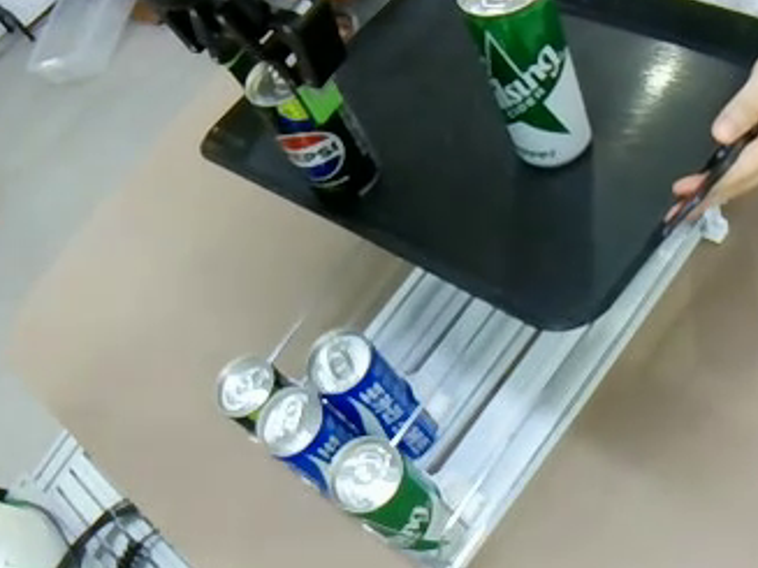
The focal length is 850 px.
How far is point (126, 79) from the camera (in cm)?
280.9
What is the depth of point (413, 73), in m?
0.633
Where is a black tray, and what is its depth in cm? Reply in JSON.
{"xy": [545, 246], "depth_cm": 52.6}
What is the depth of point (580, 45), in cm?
59.3
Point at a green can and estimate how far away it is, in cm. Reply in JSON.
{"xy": [381, 490], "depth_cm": 52.4}
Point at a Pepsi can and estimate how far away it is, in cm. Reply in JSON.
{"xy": [318, 133], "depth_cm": 50.5}
